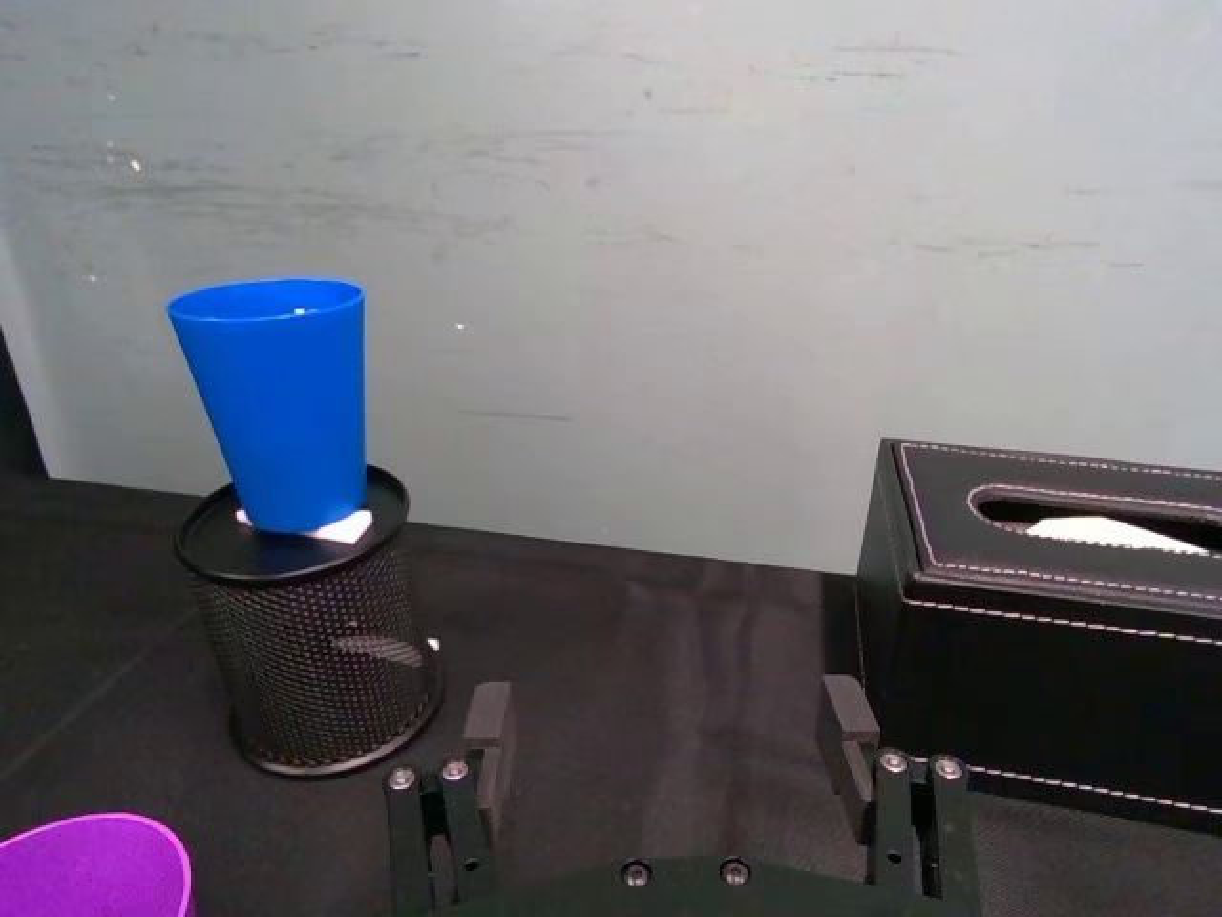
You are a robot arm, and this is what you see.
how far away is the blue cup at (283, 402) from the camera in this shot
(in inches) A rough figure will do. About 10 in.
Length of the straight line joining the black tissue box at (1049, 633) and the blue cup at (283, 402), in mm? My estimate is 269 mm.
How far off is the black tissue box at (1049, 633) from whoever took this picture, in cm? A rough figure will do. Approximately 26 cm.
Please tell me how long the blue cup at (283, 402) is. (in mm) Looks like 93 mm.
